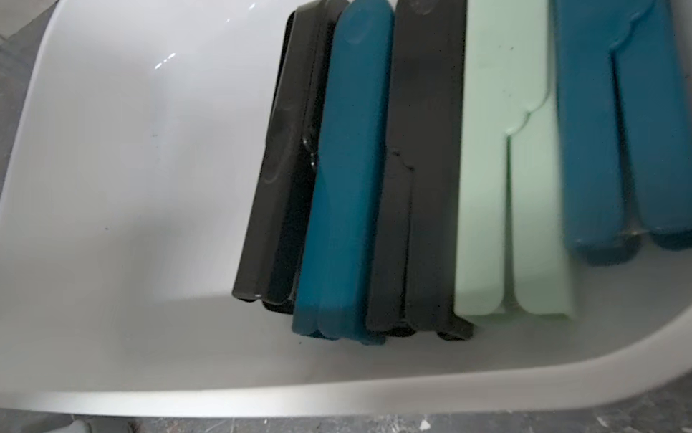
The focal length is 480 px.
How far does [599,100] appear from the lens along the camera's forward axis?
5.79 inches

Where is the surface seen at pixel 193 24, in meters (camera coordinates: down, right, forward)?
(-0.113, -0.096, 0.340)

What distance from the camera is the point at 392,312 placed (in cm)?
17.0

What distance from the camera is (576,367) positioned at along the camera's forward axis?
0.290 ft

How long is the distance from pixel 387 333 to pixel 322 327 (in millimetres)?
25

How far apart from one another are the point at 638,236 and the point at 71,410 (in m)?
0.212

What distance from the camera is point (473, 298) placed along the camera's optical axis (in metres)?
0.152

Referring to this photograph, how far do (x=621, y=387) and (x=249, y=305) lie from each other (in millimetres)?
197

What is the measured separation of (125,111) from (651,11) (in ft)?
1.041

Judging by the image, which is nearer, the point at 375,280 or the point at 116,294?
the point at 375,280

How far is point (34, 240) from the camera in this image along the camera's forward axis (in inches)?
11.65

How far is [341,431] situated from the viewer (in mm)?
198

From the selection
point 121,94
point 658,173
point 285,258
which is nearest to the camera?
point 658,173

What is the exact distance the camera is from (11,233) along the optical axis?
0.945 ft

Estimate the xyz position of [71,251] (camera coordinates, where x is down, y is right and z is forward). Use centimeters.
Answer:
(2.2, -16.4, 31.0)

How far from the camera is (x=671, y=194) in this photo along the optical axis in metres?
0.127

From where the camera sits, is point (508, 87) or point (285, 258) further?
point (285, 258)

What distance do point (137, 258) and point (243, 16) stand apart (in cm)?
15.8

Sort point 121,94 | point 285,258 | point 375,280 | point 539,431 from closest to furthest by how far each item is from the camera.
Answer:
1. point 539,431
2. point 375,280
3. point 285,258
4. point 121,94

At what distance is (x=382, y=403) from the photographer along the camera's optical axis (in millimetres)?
112

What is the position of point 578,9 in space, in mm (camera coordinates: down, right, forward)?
(-63, 78, 161)

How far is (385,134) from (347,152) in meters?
0.018

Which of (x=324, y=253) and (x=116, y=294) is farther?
(x=116, y=294)
